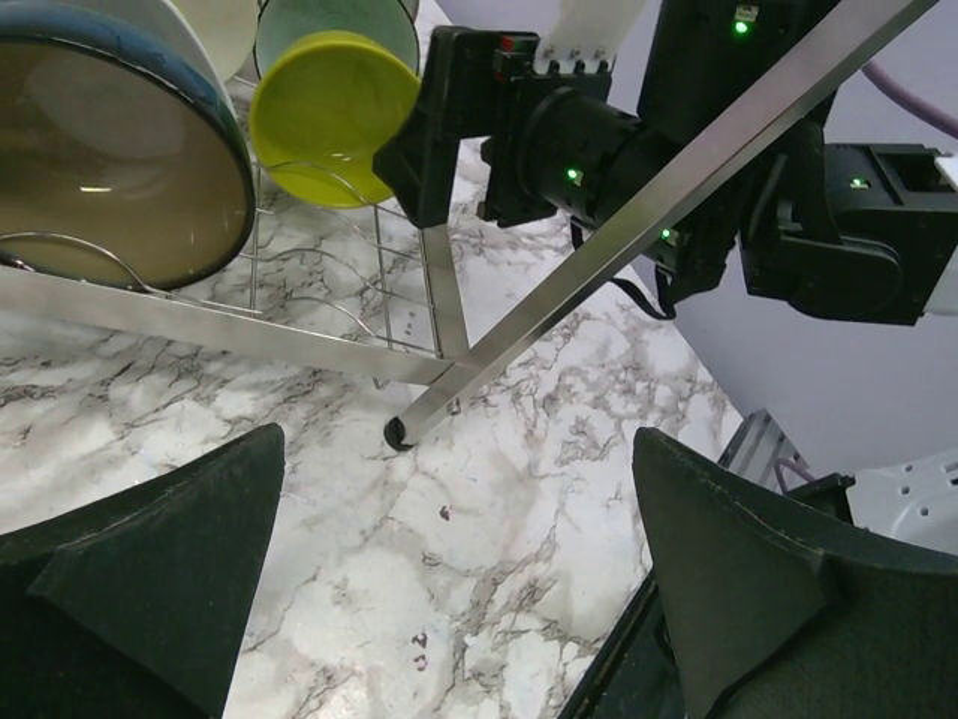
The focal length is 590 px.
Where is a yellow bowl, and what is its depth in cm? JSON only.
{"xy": [337, 96], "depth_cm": 37.6}
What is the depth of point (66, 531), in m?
0.08
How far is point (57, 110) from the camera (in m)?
0.24
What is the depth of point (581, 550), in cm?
43.8
